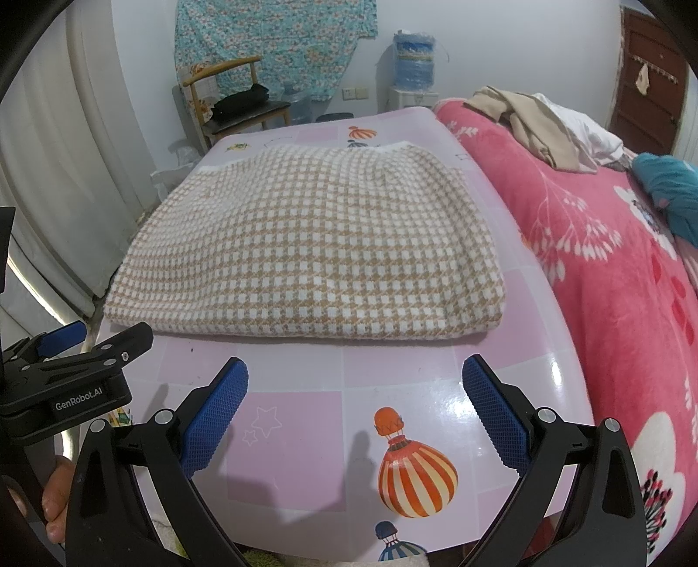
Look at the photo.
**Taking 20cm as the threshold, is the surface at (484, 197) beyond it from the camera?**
yes

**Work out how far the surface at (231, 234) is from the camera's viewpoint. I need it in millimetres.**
Roughly 252mm.

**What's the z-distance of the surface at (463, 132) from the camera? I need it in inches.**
Estimated at 18.0in.

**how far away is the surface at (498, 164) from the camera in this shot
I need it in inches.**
Depth: 14.4in.

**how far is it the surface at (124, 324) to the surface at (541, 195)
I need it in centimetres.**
Straight line: 56.8cm.

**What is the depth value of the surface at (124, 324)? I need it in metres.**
Approximately 0.230m.

